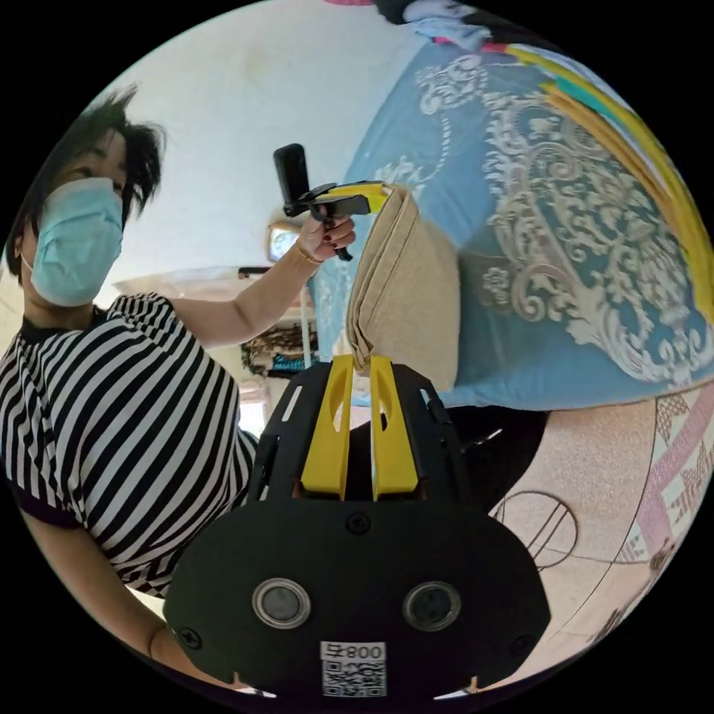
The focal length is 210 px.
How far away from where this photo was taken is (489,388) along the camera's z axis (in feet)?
0.947

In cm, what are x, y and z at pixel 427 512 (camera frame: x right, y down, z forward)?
(1.8, 3.9, 4.7)

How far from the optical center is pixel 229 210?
0.842m

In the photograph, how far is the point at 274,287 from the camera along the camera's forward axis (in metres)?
0.379

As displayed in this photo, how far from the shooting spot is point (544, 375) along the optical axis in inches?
8.16

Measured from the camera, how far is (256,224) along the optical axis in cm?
100.9

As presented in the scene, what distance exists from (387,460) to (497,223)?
1.199 feet

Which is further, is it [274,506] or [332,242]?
[332,242]

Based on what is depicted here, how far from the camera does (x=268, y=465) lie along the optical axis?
6.5cm

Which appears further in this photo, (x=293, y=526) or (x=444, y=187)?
(x=444, y=187)

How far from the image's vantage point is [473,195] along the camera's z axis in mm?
263

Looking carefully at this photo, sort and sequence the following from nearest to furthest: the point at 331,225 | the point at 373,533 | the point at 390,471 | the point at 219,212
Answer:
the point at 373,533
the point at 390,471
the point at 331,225
the point at 219,212

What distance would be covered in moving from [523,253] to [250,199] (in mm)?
1241

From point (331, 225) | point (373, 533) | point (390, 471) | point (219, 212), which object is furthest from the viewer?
point (219, 212)

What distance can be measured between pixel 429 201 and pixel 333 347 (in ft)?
2.352

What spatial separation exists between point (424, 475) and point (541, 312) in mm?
274

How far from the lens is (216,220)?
2.877 ft

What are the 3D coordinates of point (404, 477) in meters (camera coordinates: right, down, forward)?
(0.015, 0.036, 0.062)

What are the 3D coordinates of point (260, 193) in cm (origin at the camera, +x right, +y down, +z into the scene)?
(-51.4, -88.4, 79.2)

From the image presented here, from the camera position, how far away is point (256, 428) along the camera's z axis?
3.239m

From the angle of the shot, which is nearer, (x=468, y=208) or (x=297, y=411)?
(x=297, y=411)

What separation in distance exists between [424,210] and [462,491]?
0.516 metres

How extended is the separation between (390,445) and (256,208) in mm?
1342
